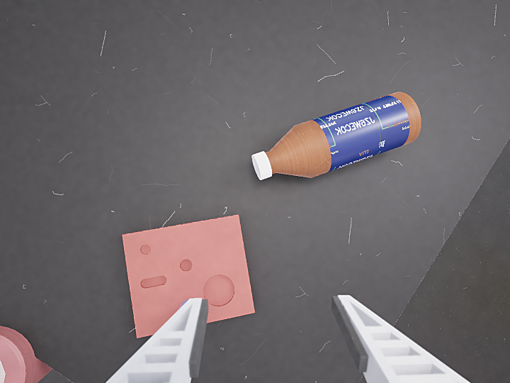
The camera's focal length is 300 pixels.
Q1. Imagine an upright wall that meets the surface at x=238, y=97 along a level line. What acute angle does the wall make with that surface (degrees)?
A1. 90°

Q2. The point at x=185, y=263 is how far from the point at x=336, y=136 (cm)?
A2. 22.0 cm

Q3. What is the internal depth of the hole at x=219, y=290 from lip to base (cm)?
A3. 0.4 cm

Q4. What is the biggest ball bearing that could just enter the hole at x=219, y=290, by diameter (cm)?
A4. 3.6 cm

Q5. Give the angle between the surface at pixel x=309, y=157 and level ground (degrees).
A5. 33°

